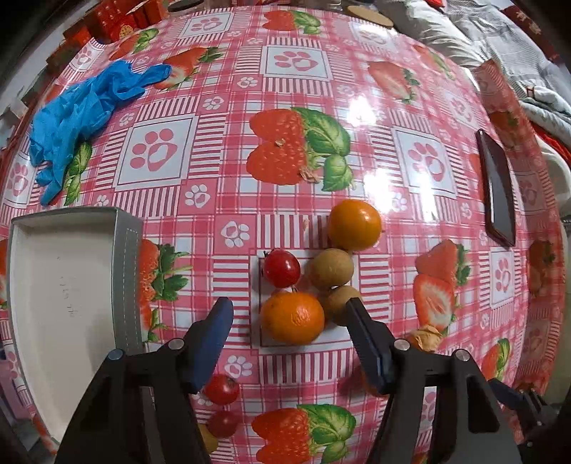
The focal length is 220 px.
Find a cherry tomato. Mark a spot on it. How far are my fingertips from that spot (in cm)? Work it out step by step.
Where the fingertips would meet: at (287, 301), depth: about 13.1 cm
Cherry tomato: at (281, 268), depth: about 13.0 cm
Ahead = object depth - fingertip depth = 13.0 - 13.1 = -0.1 cm
Right of the fingertips: about -0.3 cm
Down from the fingertips: about -2.0 cm
Total distance = sqrt(ahead^2 + right^2 + down^2) = sqrt((-0.1)^2 + (-0.3)^2 + (-2.0)^2) = 2.0 cm
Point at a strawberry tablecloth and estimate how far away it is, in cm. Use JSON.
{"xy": [296, 81], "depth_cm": 17.5}
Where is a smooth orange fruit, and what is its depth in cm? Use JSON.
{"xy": [354, 225], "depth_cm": 12.8}
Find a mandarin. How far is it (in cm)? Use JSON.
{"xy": [292, 317], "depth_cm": 11.3}
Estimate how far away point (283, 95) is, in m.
0.17
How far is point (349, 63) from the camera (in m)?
0.19
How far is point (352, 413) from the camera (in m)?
0.14
